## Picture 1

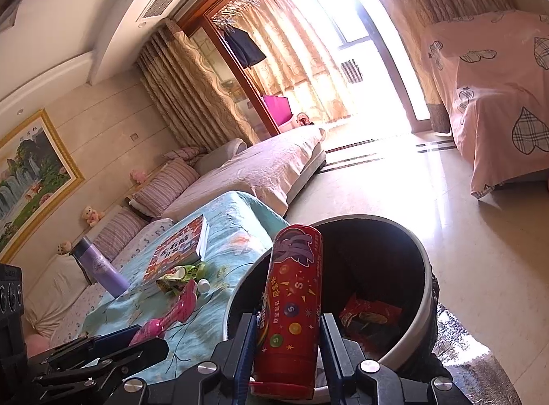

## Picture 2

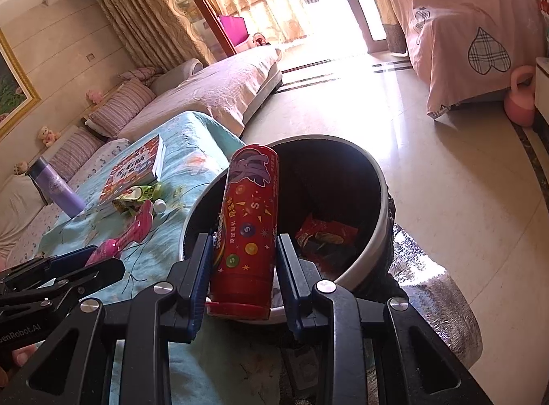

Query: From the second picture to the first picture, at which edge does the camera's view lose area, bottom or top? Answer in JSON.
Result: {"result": "bottom"}
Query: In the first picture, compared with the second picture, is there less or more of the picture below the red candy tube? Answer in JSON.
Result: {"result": "less"}
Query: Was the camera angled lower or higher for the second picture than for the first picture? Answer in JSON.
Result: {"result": "lower"}
